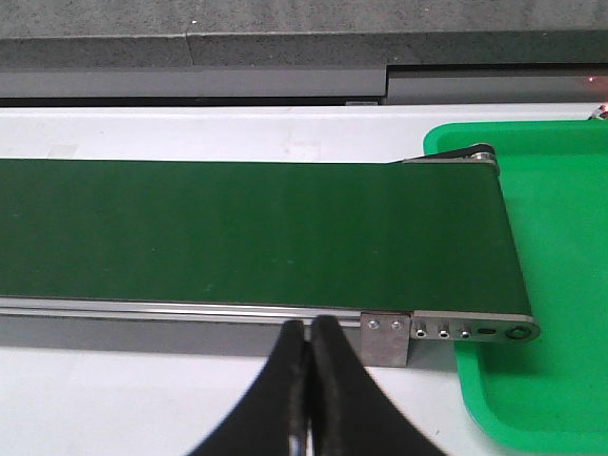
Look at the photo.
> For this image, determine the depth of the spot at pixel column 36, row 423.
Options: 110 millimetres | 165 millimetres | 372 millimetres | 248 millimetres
372 millimetres
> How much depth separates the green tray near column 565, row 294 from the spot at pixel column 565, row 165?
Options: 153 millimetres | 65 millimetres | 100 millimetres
100 millimetres
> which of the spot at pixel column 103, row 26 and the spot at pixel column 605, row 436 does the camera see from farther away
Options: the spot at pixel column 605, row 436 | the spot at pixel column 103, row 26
the spot at pixel column 103, row 26
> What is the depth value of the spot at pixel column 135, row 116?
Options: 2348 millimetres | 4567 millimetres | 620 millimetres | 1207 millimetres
620 millimetres
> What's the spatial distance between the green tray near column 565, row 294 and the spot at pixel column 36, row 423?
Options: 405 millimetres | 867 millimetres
405 millimetres
